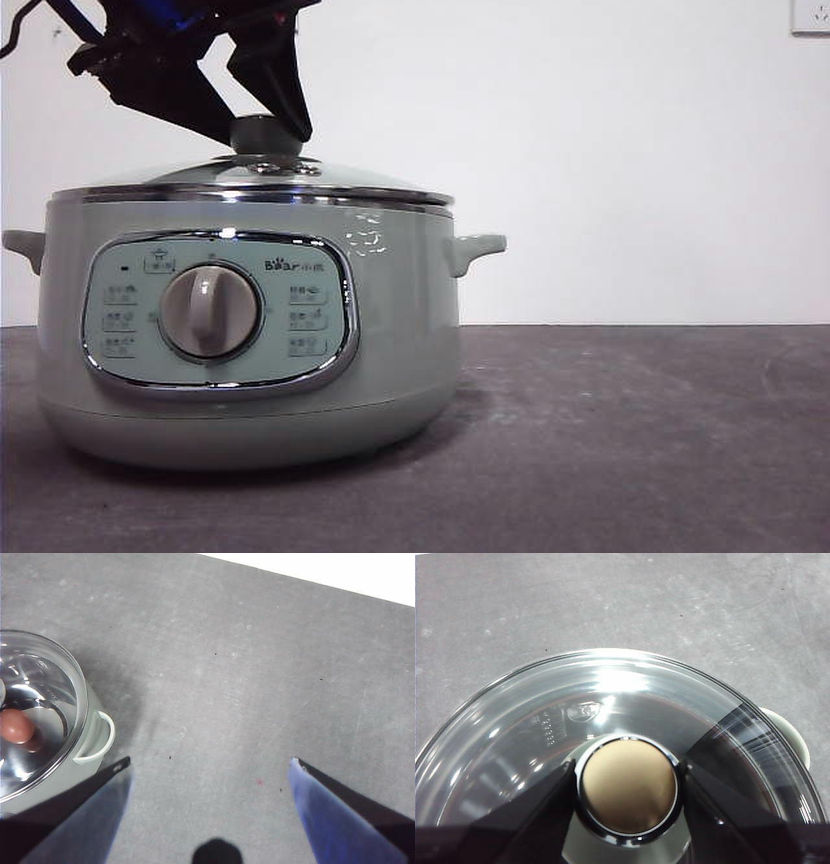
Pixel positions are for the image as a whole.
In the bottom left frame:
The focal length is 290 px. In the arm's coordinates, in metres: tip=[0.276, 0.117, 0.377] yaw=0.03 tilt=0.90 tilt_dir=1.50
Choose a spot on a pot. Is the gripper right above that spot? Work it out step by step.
Pot: at (91, 741)
Going straight down, the gripper lands at: (178, 841)
Error right in the image ≈ -0.126 m
Error up in the image ≈ 0.108 m
Image right, in the arm's axes = (cos(yaw), sin(yaw)) = (cos(0.03), sin(0.03)) = (1.000, 0.030)
Image up, in the arm's axes = (-sin(yaw), cos(yaw)) = (-0.030, 1.000)
Move = error right · image right + error up · image up = -0.126 · (1.000, 0.030) + 0.108 · (-0.030, 1.000) = (-0.129, 0.104) m
New position = tip + move = (0.276, 0.117) + (-0.129, 0.104) = (0.147, 0.221) m
Length of the move = √((-0.129)² + 0.104²) = 0.166 m
Lined up (within 0.02 m)? 0.166 ≥ 0.02, so no
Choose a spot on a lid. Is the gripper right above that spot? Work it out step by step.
Lid: at (45, 689)
Going straight down, the gripper lands at: (178, 841)
Error right in the image ≈ -0.228 m
Error up in the image ≈ 0.211 m
Image right, in the arm's axes = (cos(yaw), sin(yaw)) = (cos(0.03), sin(0.03)) = (1.000, 0.030)
Image up, in the arm's axes = (-sin(yaw), cos(yaw)) = (-0.030, 1.000)
Move = error right · image right + error up · image up = -0.228 · (1.000, 0.030) + 0.211 · (-0.030, 1.000) = (-0.234, 0.204) m
New position = tip + move = (0.276, 0.117) + (-0.234, 0.204) = (0.042, 0.321) m
Length of the move = √((-0.234)² + 0.204²) = 0.310 m
Lined up (within 0.02 m)? 0.310 ≥ 0.02, so no
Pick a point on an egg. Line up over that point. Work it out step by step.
Egg: at (16, 725)
Going straight down, the gripper lands at: (178, 841)
Error right in the image ≈ -0.234 m
Error up in the image ≈ 0.131 m
Image right, in the arm's axes = (cos(yaw), sin(yaw)) = (cos(0.03), sin(0.03)) = (1.000, 0.030)
Image up, in the arm's axes = (-sin(yaw), cos(yaw)) = (-0.030, 1.000)
Move = error right · image right + error up · image up = -0.234 · (1.000, 0.030) + 0.131 · (-0.030, 1.000) = (-0.238, 0.124) m
New position = tip + move = (0.276, 0.117) + (-0.238, 0.124) = (0.038, 0.241) m
Length of the move = √((-0.238)² + 0.124²) = 0.268 m
Already lined up (within 0.02 m)? 0.268 ≥ 0.02, so no
